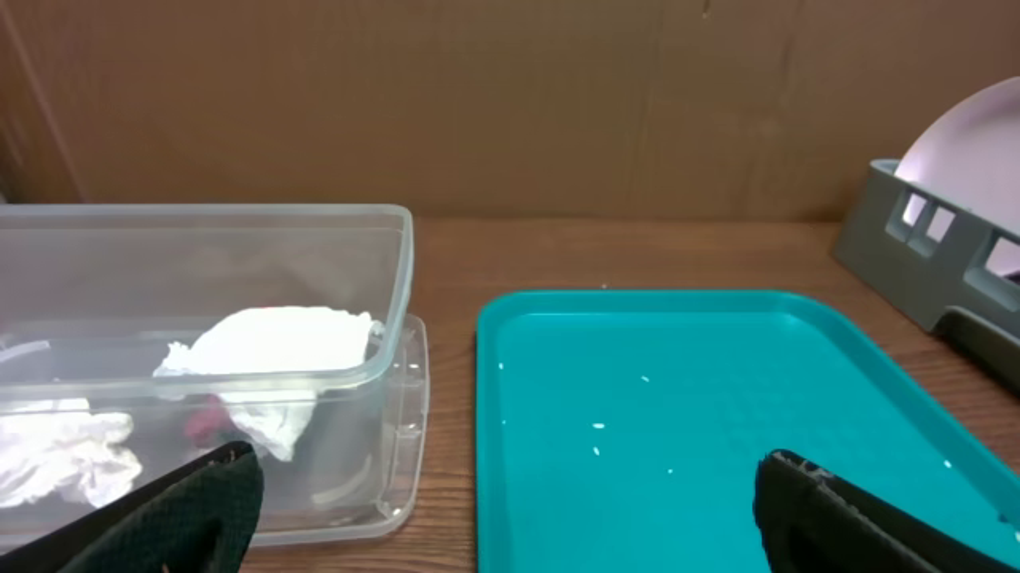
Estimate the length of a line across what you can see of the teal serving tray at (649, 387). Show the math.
Real size ~ 30.3 cm
Edge pixels: (477, 432), (966, 432)
Size in pixels = 966 - 477 = 489 px
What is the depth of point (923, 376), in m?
0.39
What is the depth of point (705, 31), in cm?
52.5
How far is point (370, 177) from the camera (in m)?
0.59
